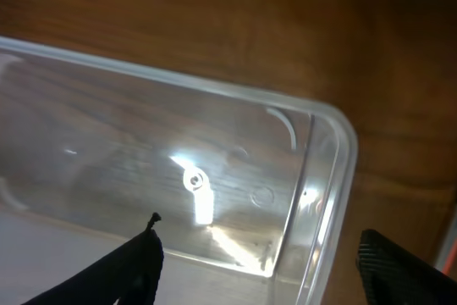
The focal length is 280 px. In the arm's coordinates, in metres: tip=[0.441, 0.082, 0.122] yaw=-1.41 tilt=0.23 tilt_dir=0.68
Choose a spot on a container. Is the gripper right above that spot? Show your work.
Container: pixel (128, 140)
Going straight down, the gripper lands at: (278, 157)
Offset right in the image: about -0.133 m
Offset up in the image: about 0.009 m
Image right, in the arm's axes = (cos(yaw), sin(yaw)) = (cos(-1.41), sin(-1.41)) = (0.160, -0.987)
Image up, in the arm's axes = (-sin(yaw), cos(yaw)) = (0.987, 0.160)
Move = offset right * image right + offset up * image up = -0.133 * (0.160, -0.987) + 0.009 * (0.987, 0.160) = (-0.012, 0.133) m
Target = tip + move = (0.441, 0.082) + (-0.012, 0.133) = (0.429, 0.215) m
Distance to move = sqrt((-0.012)^2 + 0.133^2) = 0.134 m
Lined up (within 0.02 m)? 0.134 >= 0.02, so no
